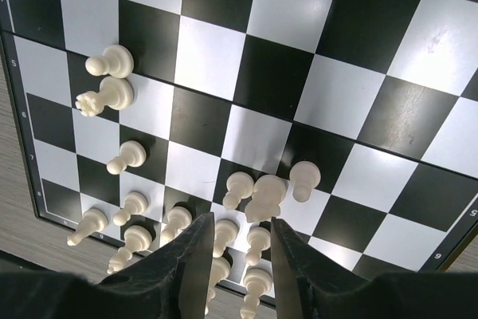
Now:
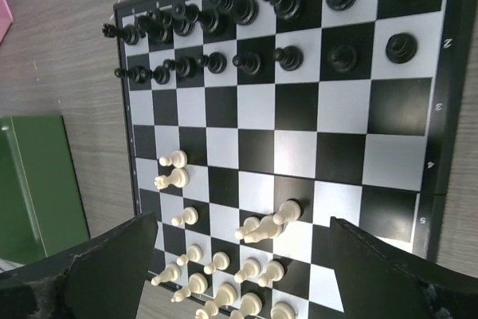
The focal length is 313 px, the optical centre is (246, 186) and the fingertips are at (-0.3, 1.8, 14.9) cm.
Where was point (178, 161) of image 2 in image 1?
[118, 67]
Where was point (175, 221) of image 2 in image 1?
[114, 165]
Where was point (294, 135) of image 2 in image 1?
[345, 71]
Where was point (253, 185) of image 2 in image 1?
[253, 130]
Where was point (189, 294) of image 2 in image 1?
[130, 257]
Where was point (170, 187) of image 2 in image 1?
[104, 111]
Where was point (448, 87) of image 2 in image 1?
out of view
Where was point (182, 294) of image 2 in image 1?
[120, 258]
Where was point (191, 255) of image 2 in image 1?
[133, 208]
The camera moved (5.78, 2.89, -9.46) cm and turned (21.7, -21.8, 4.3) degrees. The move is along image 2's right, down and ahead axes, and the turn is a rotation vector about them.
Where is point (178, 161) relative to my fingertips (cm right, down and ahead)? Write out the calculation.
In image 1: (118, 67)
Lens distortion: small
Corrected for the turn = (118, 67) rotated by (-21.7, 21.8, -4.3) degrees = (245, 200)
Disparity in x = 245 - 178 = 67 px
Pixels from centre = 245 - 246 = -1 px
Depth = (focal length × move right - pixels from centre × move ahead) / disparity = (313 × 5.78 - (-1) × (-9.46)) / 67 = (1809.14 - 9.46) / 67 = 1799.68 / 67 = 26.9 cm
Right of the camera = (x - centre x) × depth / focal length = (178 - 246) × 26.9 / 313 = -5.8 cm
Down from the camera = (y - centre y) × depth / focal length = (161 - 186) × 26.9 / 313 = -2.1 cm
Offset = (right, down, depth) - fingertips = (-5.8, -2.1, 26.9) - (-0.3, 1.8, 14.9) = (-5.5, -3.9, 12.0) cm
Between the fingers? no
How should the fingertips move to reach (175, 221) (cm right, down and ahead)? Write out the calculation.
In image 1: (114, 165)
Lens distortion: small
Corrected for the turn = (114, 165) rotated by (-21.7, 21.8, -4.3) degrees = (241, 290)
Disparity in y = 290 - 221 = 69 px
Pixels from centre = 290 - 186 = 104 px
Depth = (focal length × move down - pixels from centre × move ahead) / disparity = (313 × 2.89 - 104 × (-9.46)) / 69 = (904.57 - (-983.84)) / 69 = 1888.41 / 69 = 27.4 cm
Right of the camera = (x - centre x) × depth / focal length = (175 - 246) × 27.4 / 313 = -6.2 cm
Down from the camera = (y - centre y) × depth / focal length = (221 - 186) × 27.4 / 313 = 3.1 cm
Offset = (right, down, depth) - fingertips = (-6.2, 3.1, 27.4) - (-0.3, 1.8, 14.9) = (-5.9, 1.3, 12.5) cm
Between the fingers? no
